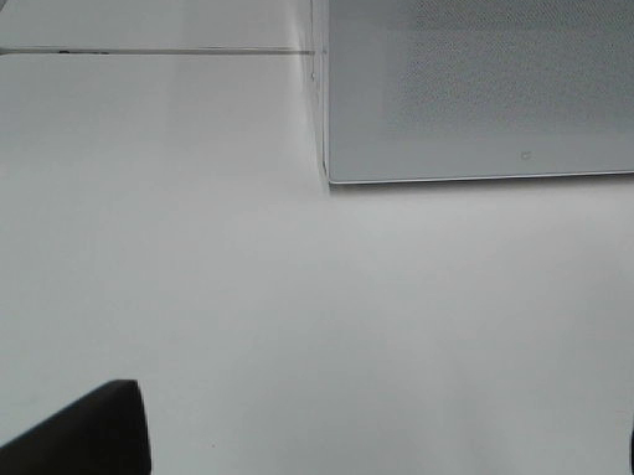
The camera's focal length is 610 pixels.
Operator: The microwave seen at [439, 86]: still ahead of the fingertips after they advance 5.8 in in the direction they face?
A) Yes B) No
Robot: A
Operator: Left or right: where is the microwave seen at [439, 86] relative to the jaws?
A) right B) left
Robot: A
